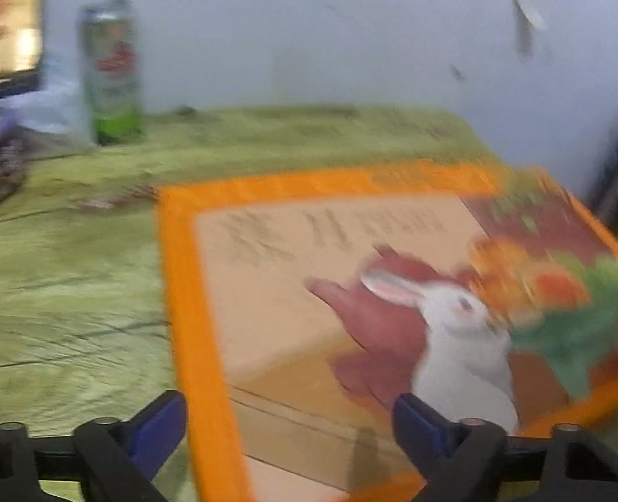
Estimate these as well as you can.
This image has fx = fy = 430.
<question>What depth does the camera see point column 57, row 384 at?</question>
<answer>approx. 24.3 cm</answer>
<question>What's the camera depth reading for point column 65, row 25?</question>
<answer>approx. 40.2 cm</answer>
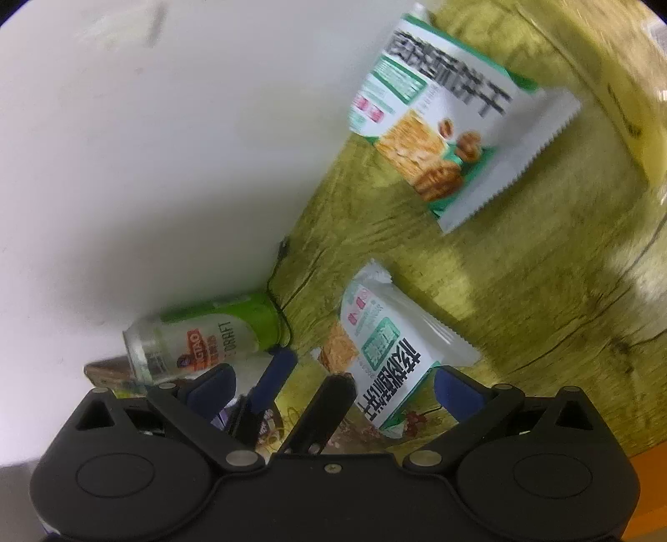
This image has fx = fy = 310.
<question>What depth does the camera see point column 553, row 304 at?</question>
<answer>approx. 12.7 cm</answer>
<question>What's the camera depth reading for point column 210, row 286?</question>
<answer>approx. 28.8 cm</answer>
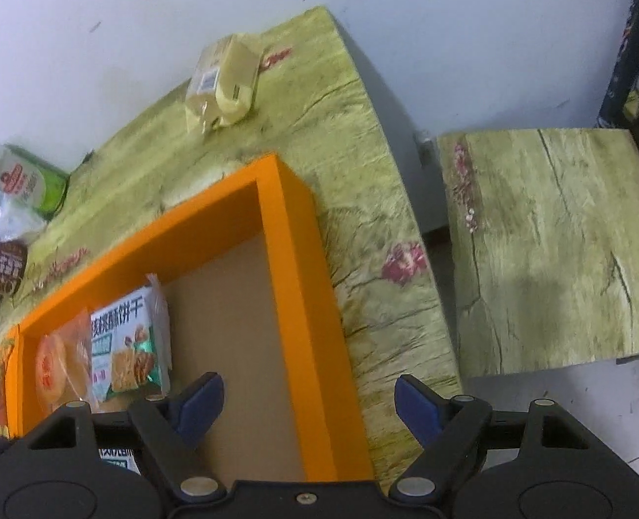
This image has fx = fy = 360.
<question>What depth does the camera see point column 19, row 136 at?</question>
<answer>approx. 39.9 cm</answer>
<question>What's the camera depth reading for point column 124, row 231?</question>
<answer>approx. 35.7 cm</answer>
